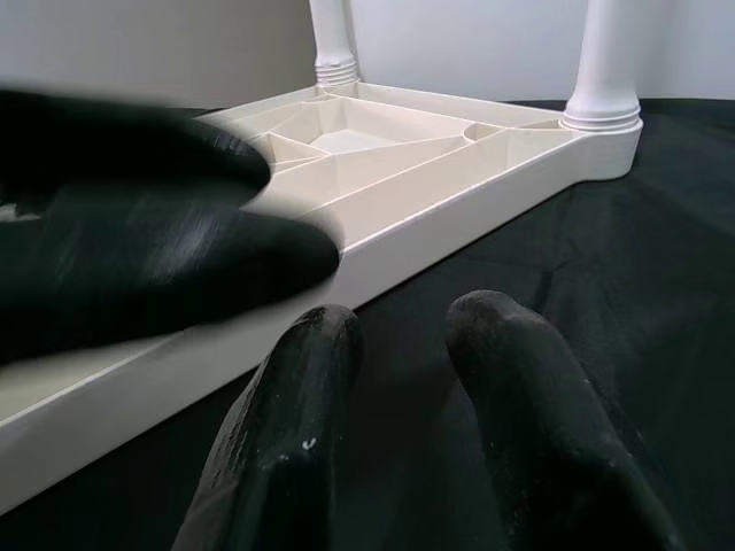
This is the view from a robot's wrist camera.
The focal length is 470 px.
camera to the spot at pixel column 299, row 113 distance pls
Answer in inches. 18.7 in
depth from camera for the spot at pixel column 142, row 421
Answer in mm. 170 mm
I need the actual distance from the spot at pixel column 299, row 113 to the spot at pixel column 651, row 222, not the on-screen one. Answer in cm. 34.2 cm
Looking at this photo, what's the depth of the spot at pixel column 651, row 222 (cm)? 25.8 cm
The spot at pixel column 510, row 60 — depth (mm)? 437 mm
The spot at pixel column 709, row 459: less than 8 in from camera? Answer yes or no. yes
